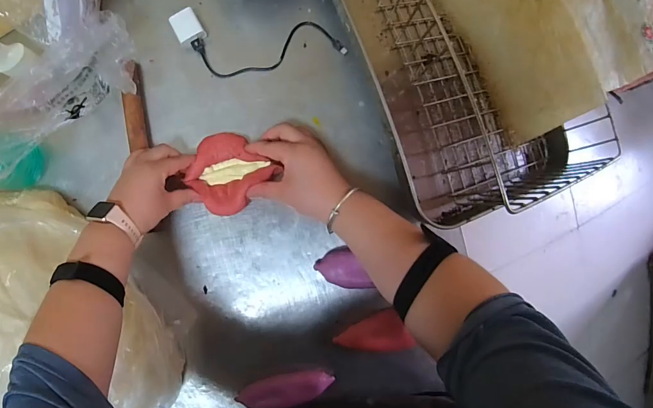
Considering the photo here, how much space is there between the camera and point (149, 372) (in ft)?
1.382

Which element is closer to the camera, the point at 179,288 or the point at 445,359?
the point at 445,359

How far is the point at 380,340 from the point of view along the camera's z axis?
0.463m

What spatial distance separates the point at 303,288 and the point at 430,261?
181 millimetres

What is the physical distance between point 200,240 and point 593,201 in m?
1.574

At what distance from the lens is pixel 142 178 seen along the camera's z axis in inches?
15.53

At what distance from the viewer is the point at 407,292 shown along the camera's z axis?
371 mm

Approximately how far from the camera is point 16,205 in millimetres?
423

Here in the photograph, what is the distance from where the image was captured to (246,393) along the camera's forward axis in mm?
462

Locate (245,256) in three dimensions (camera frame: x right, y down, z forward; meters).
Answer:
(-0.100, 0.066, 0.484)

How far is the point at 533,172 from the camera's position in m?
0.500

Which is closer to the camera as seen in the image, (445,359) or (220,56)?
(445,359)

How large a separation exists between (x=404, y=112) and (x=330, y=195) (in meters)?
0.147

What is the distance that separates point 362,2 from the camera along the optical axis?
1.532 feet

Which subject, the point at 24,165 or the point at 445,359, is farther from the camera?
the point at 24,165

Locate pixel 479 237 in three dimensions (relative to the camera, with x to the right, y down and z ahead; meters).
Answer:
(0.615, 0.138, 1.482)

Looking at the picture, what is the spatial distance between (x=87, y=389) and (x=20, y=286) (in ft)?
0.712

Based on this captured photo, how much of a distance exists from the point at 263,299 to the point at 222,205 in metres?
0.130

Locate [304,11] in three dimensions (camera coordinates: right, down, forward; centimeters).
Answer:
(-2.1, -26.3, 49.8)

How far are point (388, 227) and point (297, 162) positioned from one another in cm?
11.9

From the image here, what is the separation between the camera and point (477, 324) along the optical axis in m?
0.311
